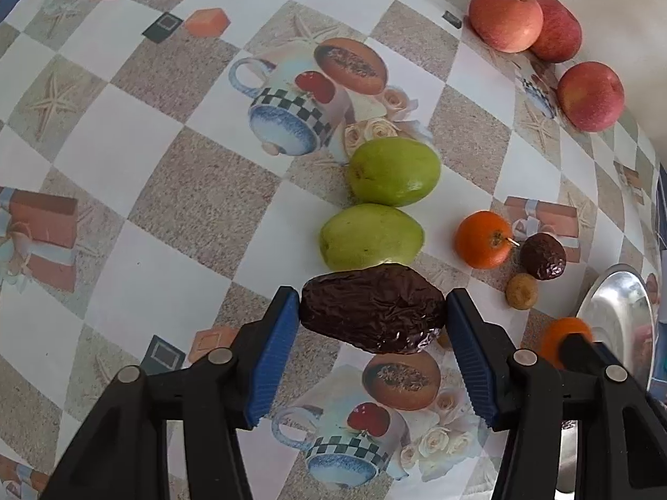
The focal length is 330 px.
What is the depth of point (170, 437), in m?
0.111
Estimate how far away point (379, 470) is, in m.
0.145
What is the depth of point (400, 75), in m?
0.209
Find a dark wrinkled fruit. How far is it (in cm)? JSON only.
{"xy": [541, 254], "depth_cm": 19.5}
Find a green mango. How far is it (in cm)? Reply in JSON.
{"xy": [367, 235], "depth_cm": 14.3}
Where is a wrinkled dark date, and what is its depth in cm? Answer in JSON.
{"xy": [382, 309], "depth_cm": 10.9}
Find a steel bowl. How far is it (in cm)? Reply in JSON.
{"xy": [615, 309], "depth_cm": 25.4}
